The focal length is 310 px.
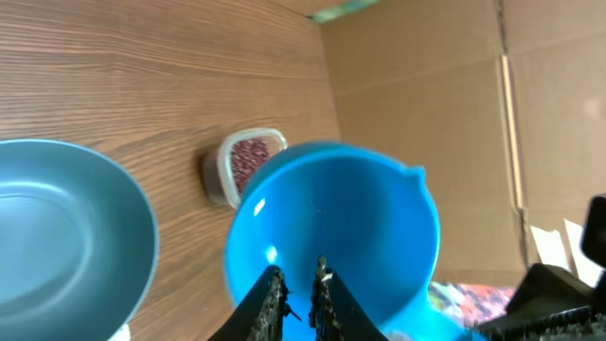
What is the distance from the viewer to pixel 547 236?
2.409 ft

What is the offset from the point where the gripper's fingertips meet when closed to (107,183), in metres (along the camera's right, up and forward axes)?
(-0.173, 0.023, 0.176)

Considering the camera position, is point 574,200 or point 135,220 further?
point 574,200

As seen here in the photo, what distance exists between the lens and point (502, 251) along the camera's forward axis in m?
0.792

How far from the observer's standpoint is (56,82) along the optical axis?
0.315 meters

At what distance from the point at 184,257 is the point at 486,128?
71.7 centimetres

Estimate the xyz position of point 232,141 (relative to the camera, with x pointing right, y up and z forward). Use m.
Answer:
(-0.099, 0.041, 0.429)

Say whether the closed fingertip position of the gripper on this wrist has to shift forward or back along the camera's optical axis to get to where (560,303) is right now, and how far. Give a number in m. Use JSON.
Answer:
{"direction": "forward", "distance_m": 0.075}

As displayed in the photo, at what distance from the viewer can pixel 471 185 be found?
2.582 ft

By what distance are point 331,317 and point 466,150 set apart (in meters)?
0.821

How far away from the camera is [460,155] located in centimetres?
78.2

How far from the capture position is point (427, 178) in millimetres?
845

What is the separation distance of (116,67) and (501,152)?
0.796 meters

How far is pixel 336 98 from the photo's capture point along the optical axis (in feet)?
2.995

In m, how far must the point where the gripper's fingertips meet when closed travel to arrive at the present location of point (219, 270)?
0.417

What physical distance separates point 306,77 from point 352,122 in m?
0.210

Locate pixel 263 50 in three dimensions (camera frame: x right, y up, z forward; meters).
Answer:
(-0.083, 0.249, 0.636)

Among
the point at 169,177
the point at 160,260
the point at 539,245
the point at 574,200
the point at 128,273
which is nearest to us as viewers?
the point at 128,273

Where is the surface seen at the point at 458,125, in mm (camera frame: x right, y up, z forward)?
(389, 114, 767)

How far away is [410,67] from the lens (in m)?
0.790

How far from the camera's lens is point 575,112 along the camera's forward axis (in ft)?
2.132

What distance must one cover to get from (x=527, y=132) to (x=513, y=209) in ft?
0.633

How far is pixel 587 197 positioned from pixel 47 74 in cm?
97.9

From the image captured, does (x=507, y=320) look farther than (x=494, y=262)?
No

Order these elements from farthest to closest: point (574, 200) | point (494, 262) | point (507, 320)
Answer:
1. point (494, 262)
2. point (574, 200)
3. point (507, 320)

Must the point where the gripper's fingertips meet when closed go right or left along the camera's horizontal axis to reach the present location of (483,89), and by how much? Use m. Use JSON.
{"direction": "right", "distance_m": 0.425}
